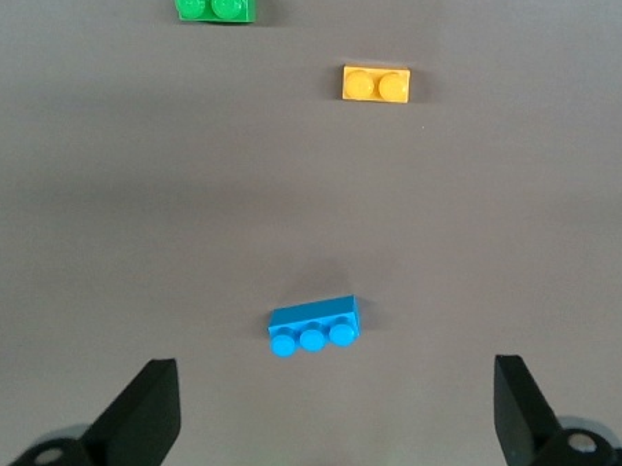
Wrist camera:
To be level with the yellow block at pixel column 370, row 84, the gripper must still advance 0.351 m.
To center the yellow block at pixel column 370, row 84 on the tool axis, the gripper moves 0.008 m right and 0.108 m up.
